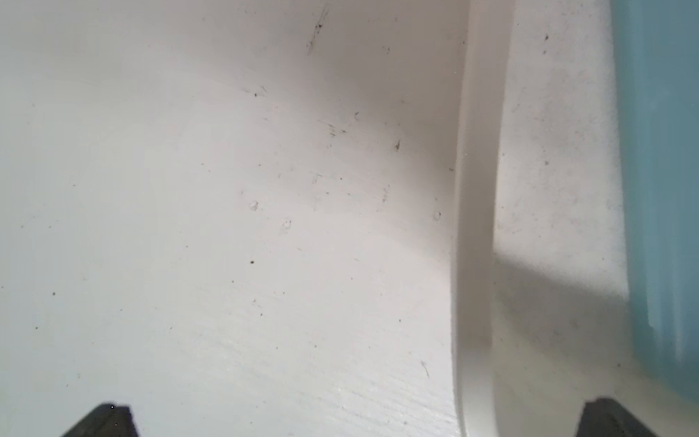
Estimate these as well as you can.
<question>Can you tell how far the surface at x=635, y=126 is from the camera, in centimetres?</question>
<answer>17.4 centimetres.</answer>
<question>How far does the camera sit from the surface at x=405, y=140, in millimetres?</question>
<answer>183 millimetres.</answer>
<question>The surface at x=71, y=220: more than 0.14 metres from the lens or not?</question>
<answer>Yes.</answer>
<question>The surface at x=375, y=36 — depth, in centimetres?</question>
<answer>17.5 centimetres.</answer>
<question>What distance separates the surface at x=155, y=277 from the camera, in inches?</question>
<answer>7.6 inches.</answer>
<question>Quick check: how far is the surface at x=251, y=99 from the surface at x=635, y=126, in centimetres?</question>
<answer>14.7 centimetres.</answer>
